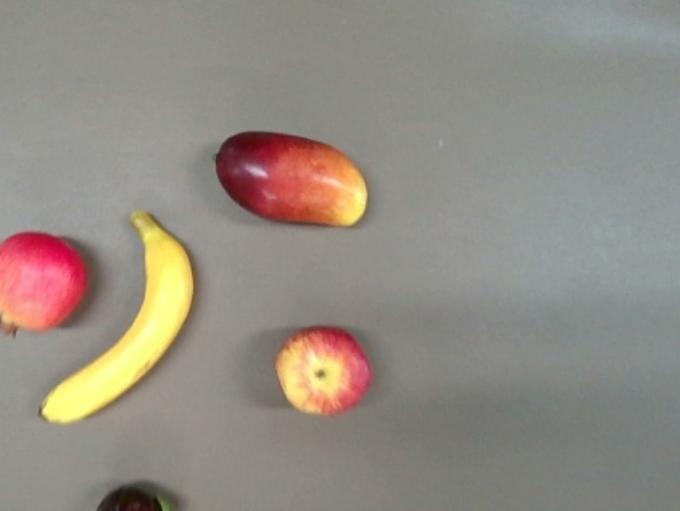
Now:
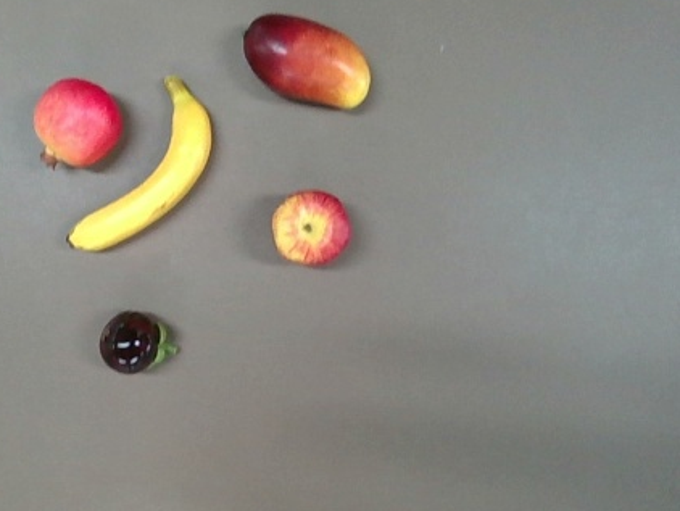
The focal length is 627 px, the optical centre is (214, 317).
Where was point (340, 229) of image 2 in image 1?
[359, 372]
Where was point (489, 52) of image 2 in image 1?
[494, 142]
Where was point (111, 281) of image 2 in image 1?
[97, 450]
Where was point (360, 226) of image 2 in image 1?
[377, 355]
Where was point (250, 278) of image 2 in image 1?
[258, 428]
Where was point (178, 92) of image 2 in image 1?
[147, 229]
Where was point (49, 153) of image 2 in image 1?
[6, 321]
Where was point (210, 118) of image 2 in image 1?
[188, 253]
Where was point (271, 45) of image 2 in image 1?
[249, 169]
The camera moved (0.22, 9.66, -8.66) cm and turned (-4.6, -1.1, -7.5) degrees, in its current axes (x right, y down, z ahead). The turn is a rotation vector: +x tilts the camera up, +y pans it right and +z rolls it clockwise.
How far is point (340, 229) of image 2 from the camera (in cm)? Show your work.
In image 1: (359, 372)
Lens distortion: small
Corrected for the turn = (359, 372) rotated by (4.6, 1.1, 7.5) degrees = (366, 341)
Shift in y = 341 − 229 = 112 px
Pixels from centre = 341 − 317 = 24 px
Depth = (focal length × move down − pixels from centre × move ahead) ÷ shift = (627 × 9.66 − 24 × (-8.66)) ÷ 112 = (6056.82 − (-207.84)) ÷ 112 = 6264.66 ÷ 112 = 55.9 cm
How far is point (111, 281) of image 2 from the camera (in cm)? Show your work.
In image 1: (97, 450)
Lens distortion: small
Corrected for the turn = (97, 450) rotated by (4.6, 1.1, 7.5) degrees = (98, 383)
Shift in y = 383 − 281 = 102 px
Pixels from centre = 383 − 317 = 66 px
Depth = (focal length × move down − pixels from centre × move ahead) ÷ shift = (627 × 9.66 − 66 × (-8.66)) ÷ 102 = (6056.82 − (-571.56)) ÷ 102 = 6628.38 ÷ 102 = 65.0 cm
